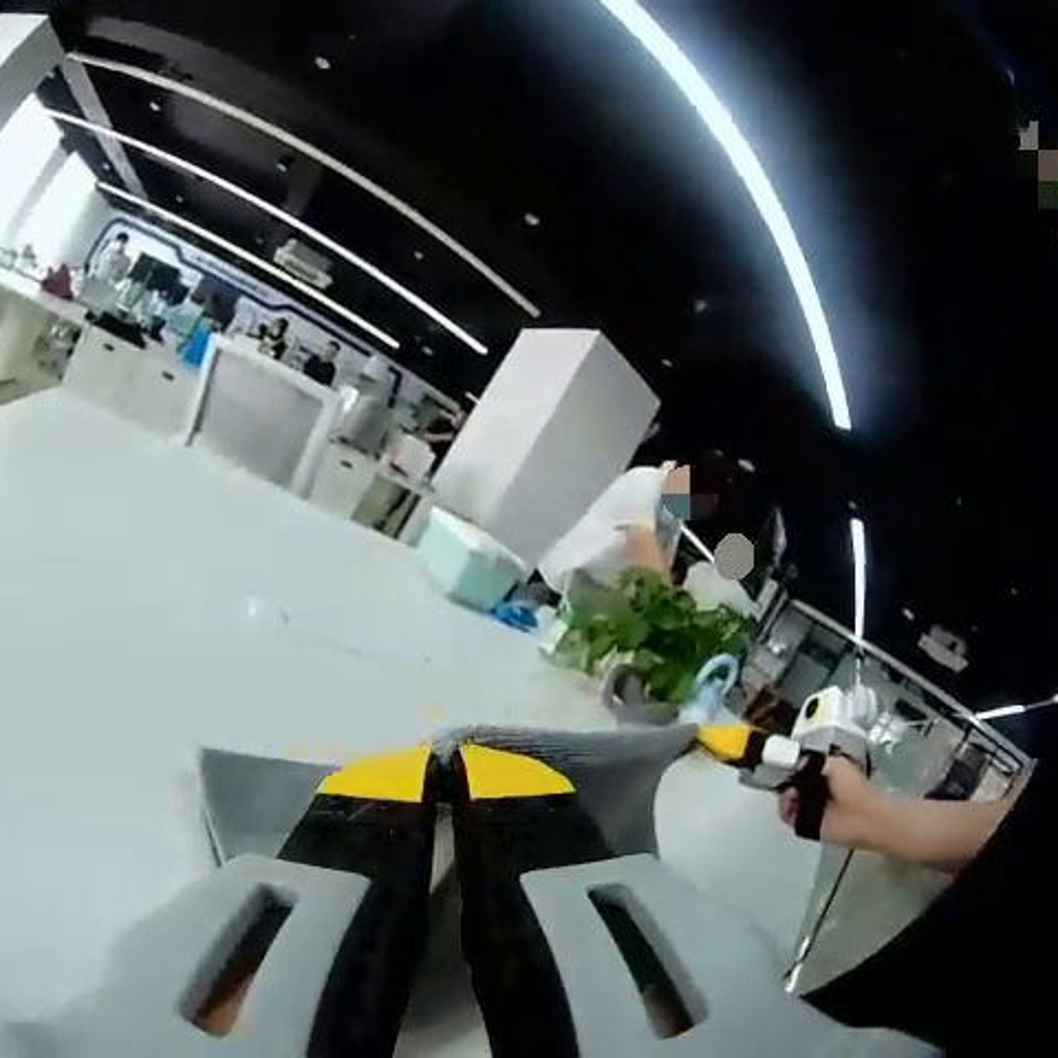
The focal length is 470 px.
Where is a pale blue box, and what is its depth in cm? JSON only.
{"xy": [477, 569], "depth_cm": 95.4}
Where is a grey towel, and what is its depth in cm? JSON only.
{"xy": [254, 799], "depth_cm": 23.1}
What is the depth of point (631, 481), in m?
1.738
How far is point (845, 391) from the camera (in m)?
1.800
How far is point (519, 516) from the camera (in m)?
3.555
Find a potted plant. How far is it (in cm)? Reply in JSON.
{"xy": [657, 640], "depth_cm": 82.6}
